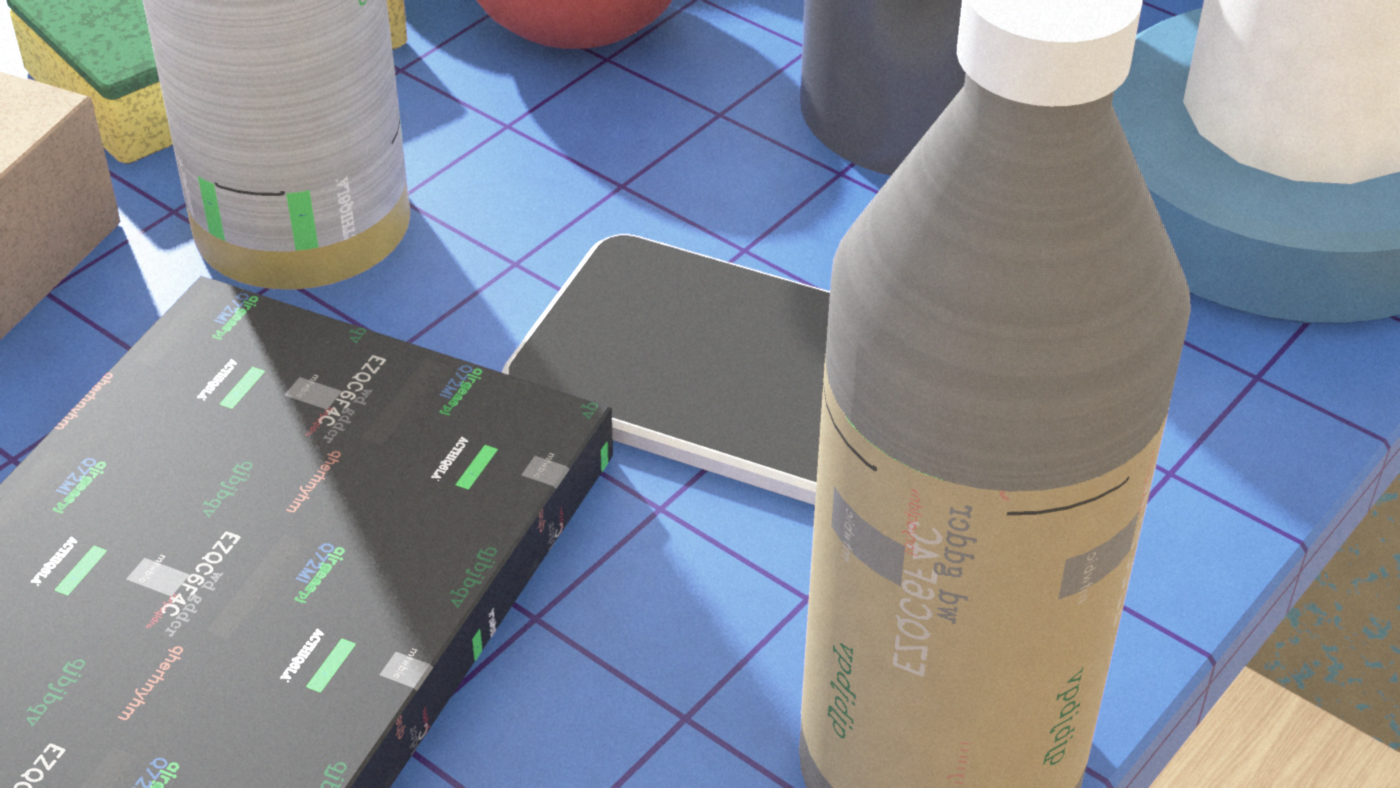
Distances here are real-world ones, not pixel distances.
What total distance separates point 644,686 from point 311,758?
86 millimetres

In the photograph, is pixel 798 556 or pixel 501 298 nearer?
pixel 798 556

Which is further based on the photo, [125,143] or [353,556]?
[125,143]

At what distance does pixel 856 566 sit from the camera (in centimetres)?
42.0

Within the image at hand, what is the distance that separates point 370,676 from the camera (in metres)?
0.49

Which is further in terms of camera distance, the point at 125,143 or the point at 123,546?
the point at 125,143

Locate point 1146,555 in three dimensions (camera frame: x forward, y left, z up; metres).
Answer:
(0.547, -0.119, -0.043)

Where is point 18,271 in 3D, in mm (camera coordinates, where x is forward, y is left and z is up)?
(602, 199, 36)

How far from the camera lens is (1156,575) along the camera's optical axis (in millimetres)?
542

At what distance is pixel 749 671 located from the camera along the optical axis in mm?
518

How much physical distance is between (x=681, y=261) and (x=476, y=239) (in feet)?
0.22

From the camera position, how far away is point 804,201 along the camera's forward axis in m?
0.66

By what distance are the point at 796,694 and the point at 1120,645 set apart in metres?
0.09

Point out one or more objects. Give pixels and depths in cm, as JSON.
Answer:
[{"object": "bottle", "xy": [990, 421], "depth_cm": 37.4}]

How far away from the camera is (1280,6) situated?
575 millimetres

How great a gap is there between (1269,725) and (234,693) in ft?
4.23

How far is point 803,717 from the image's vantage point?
0.48m

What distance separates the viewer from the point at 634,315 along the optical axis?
1.976ft
